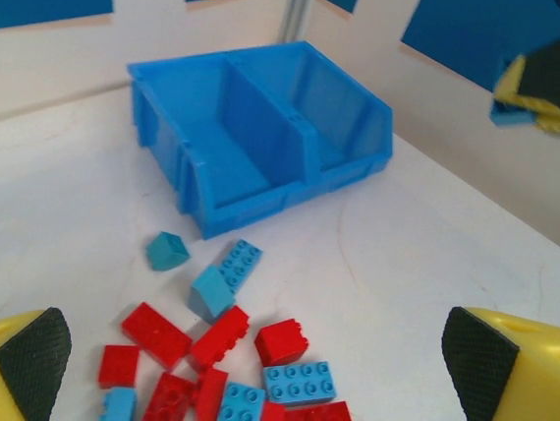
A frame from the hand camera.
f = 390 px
From the camera's view, the small teal brick at column 297, row 384 is located, with respect to the hand, on the right.
For the red lego at column 145, row 327 to line up with the gripper, a person would need to move it in this view to the right.
The vertical direction in the image that takes the gripper toward the small teal brick at column 297, row 384 is down.
